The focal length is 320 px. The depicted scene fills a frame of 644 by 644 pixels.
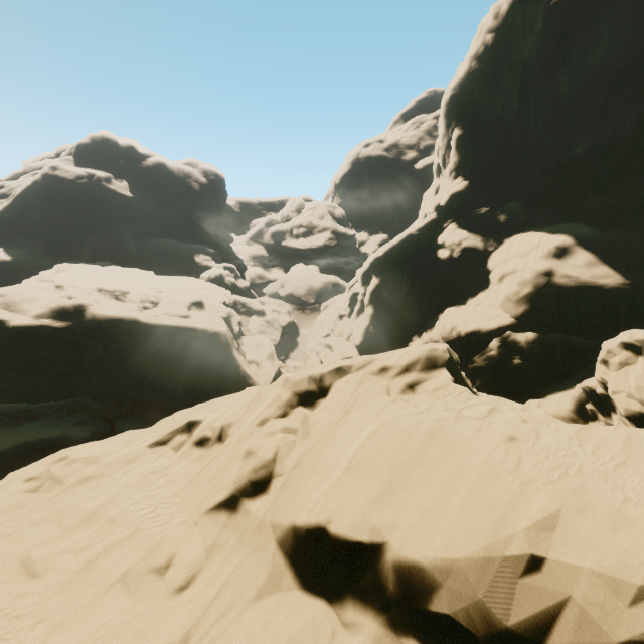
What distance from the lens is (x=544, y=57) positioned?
28.8 metres

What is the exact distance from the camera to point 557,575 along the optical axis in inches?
185

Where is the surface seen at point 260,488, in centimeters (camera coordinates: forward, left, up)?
(878, 169, -454)

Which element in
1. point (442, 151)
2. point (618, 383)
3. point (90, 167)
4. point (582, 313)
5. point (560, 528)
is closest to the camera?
point (560, 528)

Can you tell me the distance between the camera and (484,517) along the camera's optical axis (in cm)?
555

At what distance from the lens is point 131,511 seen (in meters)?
9.17

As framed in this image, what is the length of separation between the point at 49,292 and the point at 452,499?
40.1m

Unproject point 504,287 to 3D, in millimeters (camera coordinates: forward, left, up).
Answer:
(28062, -15917, 3025)

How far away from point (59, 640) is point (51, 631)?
344mm

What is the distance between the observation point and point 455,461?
6.62 m

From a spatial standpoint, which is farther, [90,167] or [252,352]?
[90,167]

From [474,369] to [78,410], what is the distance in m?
42.5

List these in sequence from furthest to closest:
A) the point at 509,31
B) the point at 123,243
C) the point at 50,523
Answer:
the point at 123,243, the point at 509,31, the point at 50,523

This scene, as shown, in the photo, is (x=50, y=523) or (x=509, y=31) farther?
(x=509, y=31)

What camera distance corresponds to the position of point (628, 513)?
4949 millimetres

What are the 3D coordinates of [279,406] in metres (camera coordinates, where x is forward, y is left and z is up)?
(10.52, 1.40, -2.74)

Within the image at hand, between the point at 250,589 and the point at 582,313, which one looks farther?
the point at 582,313

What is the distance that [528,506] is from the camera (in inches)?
215

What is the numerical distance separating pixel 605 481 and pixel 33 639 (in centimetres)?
1166

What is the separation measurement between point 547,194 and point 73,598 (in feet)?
142

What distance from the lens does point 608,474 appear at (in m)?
5.70

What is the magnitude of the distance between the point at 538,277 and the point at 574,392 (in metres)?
9.97

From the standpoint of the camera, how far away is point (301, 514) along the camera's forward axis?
7.14 metres
